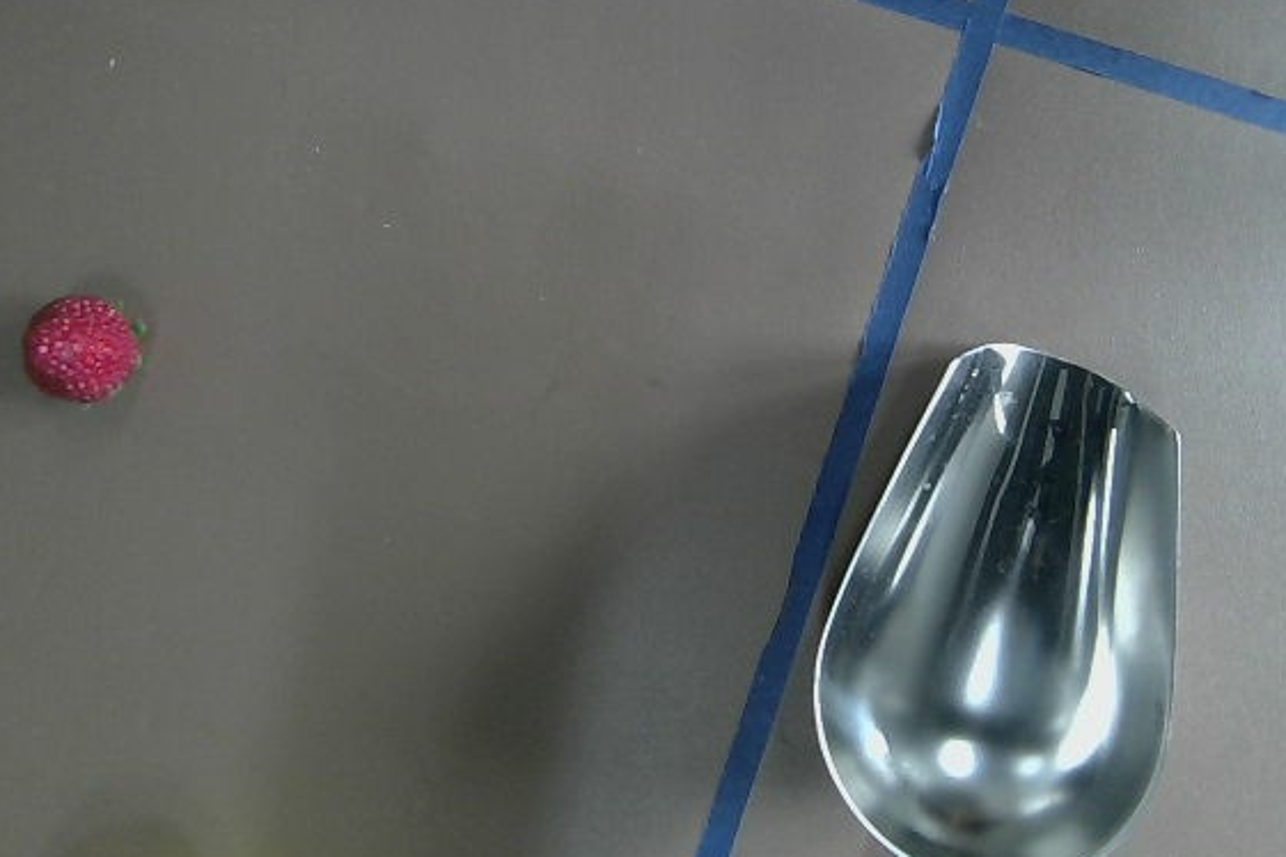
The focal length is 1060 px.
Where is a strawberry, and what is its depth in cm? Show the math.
Pixel: (81, 351)
Opposite edges: (40, 310), (117, 388)
Span in the image = √((117 − 40)² + (388 − 310)²) = 110 px
Physical span ≈ 3.1 cm
Distance from the camera = focal length × physical span / span in the image = 1060 × 3.1 / 110 = 29.9 cm
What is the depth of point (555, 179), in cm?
33.0
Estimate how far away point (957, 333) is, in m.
0.327
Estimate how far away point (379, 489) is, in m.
0.329
